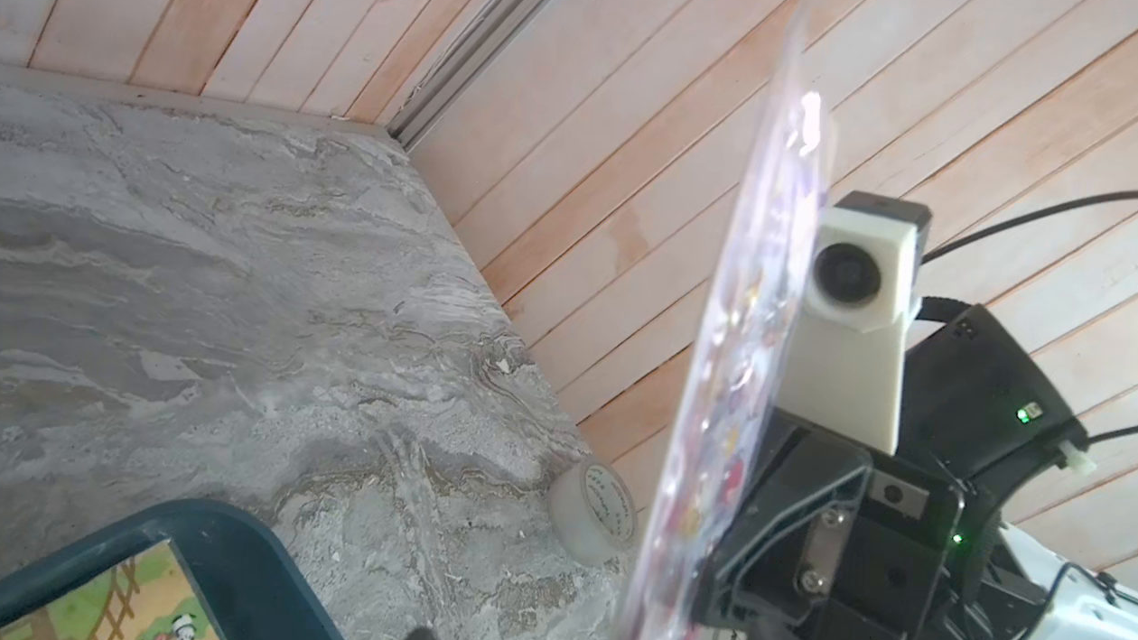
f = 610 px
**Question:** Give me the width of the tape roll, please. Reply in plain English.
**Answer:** A grasp on the tape roll requires a jaw opening of about 3.6 inches.

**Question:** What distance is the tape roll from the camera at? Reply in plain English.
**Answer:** Judging by eye, the tape roll is 23.9 inches from the camera.

